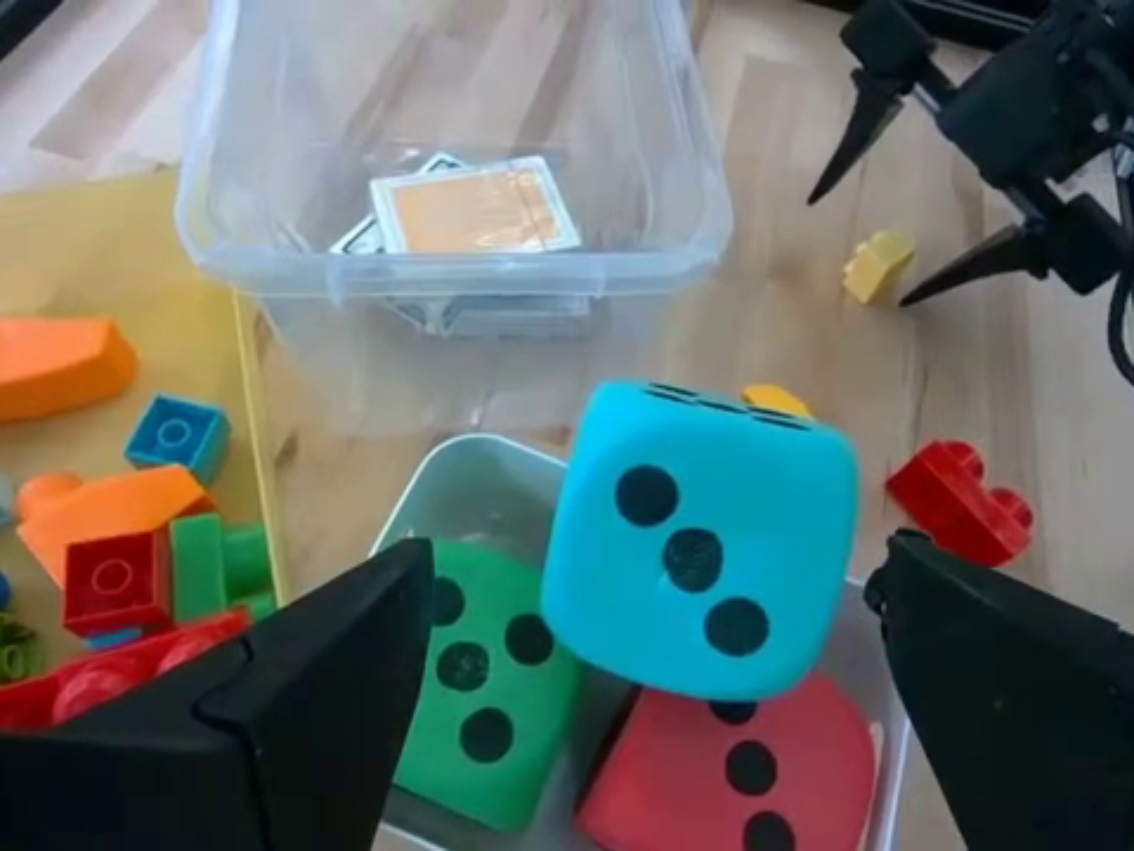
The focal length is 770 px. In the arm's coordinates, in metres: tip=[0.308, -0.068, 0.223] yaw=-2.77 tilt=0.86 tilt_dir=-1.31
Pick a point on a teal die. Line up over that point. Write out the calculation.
Teal die: at (695, 542)
Where the gripper would land: (555, 724)
Error right in the picture ≈ 0.032 m
Error up in the picture ≈ 0.039 m
Picture right, in the arm's axes = (cos(yaw), sin(yaw)) = (cos(-2.77), sin(-2.77)) = (-0.932, -0.363)
Picture up, in the arm's axes = (-sin(yaw), cos(yaw)) = (0.363, -0.932)
Move = error right × picture right + error up × picture up = 0.032 × (-0.932, -0.363) + 0.039 × (0.363, -0.932) = (-0.016, -0.048) m
New position = tip + move = (0.308, -0.068) + (-0.016, -0.048) = (0.292, -0.116) m
Length of the move = √((-0.016)² + (-0.048)²) = 0.051 m
Lined up before the move (within 0.02 m)? 0.051 ≥ 0.02, so no
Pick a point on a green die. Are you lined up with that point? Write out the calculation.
Green die: at (478, 689)
Where the gripper would land: (555, 724)
Error right in the picture ≈ -0.025 m
Error up in the picture ≈ 0.011 m
Picture right, in the arm's axes = (cos(yaw), sin(yaw)) = (cos(-2.77), sin(-2.77)) = (-0.932, -0.363)
Picture up, in the arm's axes = (-sin(yaw), cos(yaw)) = (0.363, -0.932)
Move = error right × picture right + error up × picture up = -0.025 × (-0.932, -0.363) + 0.011 × (0.363, -0.932) = (0.027, -0.001) m
New position = tip + move = (0.308, -0.068) + (0.027, -0.001) = (0.335, -0.069) m
Length of the move = √(0.027² + (-0.001)²) = 0.027 m
Lined up (within 0.02 m)? 0.027 ≥ 0.02, so no
